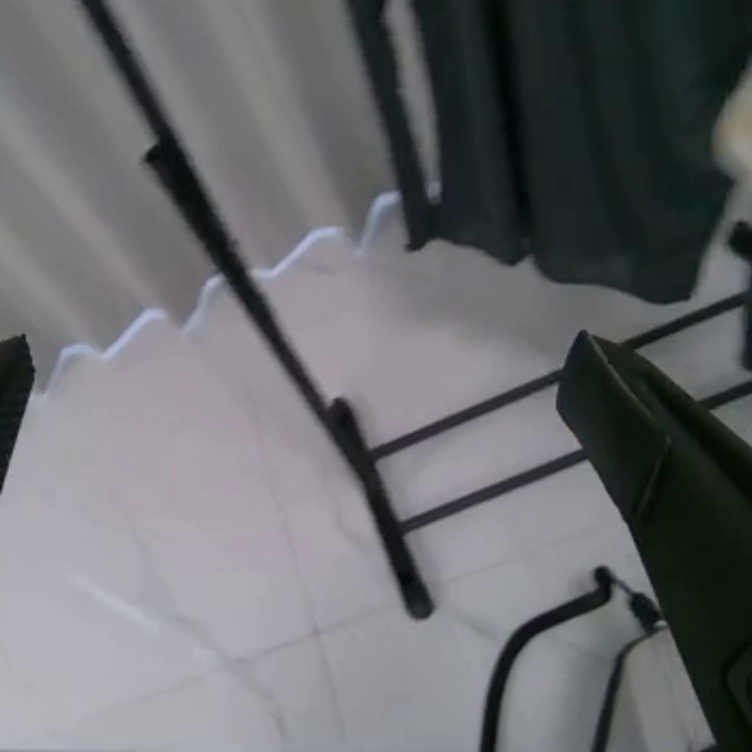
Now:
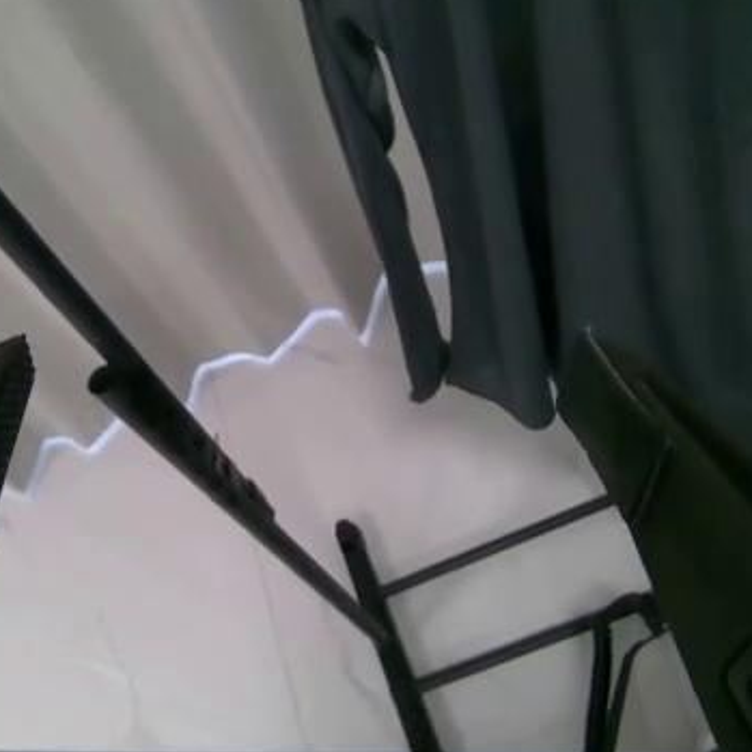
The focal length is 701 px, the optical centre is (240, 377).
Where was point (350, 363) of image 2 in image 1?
[348, 271]
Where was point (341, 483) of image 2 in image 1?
[339, 370]
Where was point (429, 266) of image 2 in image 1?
[417, 123]
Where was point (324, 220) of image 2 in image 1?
[326, 133]
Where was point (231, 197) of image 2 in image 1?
[243, 109]
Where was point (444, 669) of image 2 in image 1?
[425, 512]
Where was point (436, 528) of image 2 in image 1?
[422, 402]
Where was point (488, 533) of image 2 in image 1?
[468, 403]
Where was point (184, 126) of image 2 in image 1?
[203, 38]
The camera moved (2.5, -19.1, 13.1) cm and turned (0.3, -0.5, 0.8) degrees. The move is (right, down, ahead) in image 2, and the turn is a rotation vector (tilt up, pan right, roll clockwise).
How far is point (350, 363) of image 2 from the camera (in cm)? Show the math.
Match in image 1: (348, 271)
Lens distortion: small
Without the rotation = (348, 271) rotated by (-0.3, 0.5, -0.8) degrees = (353, 273)
Shift in y = 273 - 363 = -90 px
Pixels from centre = 273 - 377 = -104 px
Depth = (focal length · move down - pixels from centre · move ahead) / shift = (701 · (-19.1) - (-104) · 13.1) / (-90) = (-13389.1 - (-1362.4)) / (-90) = -12026.7 / (-90) = 133.6 cm
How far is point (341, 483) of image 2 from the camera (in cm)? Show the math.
Match in image 1: (339, 370)
Lens distortion: small
Without the rotation = (339, 370) rotated by (-0.3, 0.5, -0.8) degrees = (345, 372)
Shift in y = 372 - 483 = -111 px
Pixels from centre = 372 - 377 = -5 px
Depth = (focal length · move down - pixels from centre · move ahead) / shift = (701 · (-19.1) - (-5) · 13.1) / (-111) = (-13389.1 - (-65.5)) / (-111) = -13323.6 / (-111) = 120.0 cm
